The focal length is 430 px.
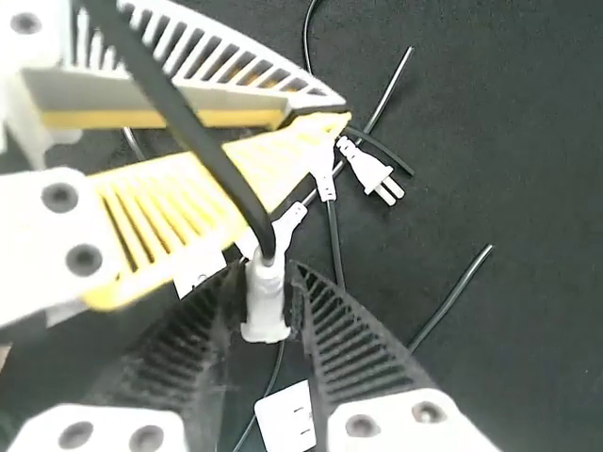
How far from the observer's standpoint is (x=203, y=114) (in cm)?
10.3

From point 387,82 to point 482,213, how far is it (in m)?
0.111

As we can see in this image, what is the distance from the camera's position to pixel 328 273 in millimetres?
266

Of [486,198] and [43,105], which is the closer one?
[43,105]

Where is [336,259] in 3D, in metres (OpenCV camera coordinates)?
(0.025, 0.025, 0.265)

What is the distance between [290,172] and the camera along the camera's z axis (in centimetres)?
9.2

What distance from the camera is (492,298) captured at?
280 mm

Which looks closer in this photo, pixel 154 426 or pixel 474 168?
pixel 154 426

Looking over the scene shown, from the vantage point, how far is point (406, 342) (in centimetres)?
26.5

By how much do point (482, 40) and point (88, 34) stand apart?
0.316 meters

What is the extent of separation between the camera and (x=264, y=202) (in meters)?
0.088

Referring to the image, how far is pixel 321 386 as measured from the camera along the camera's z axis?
8.5 centimetres

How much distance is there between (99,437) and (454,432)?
5.8cm

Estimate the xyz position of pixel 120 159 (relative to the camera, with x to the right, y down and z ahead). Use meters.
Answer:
(-0.106, -0.036, 0.258)

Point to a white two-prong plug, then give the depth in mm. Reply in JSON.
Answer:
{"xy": [265, 304], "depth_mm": 122}

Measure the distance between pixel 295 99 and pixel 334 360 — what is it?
0.060 metres

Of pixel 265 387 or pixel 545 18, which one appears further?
pixel 545 18

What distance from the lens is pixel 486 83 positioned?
0.314 m
